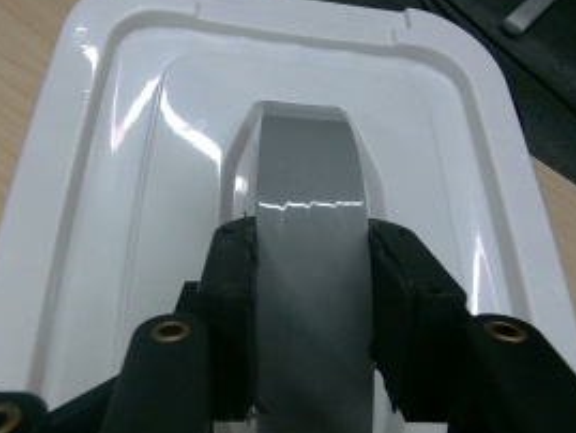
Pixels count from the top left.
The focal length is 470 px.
### Distance of the spot at (431, 367) from camera < 5 cm? Answer yes or no.
No

### Depth estimate for the spot at (467, 350), please. Answer in centimetres. Reply in plain English.
The camera is 7.1 cm from the spot at (467, 350).

### What's the z-distance of the spot at (1, 140) from the camera in centimetres? Reply in plain English.
Close to 31.0 cm.

### How far is the spot at (517, 22) to the grey handle seen at (309, 183) in centimetres? Reply in plain English.
They're about 163.6 cm apart.

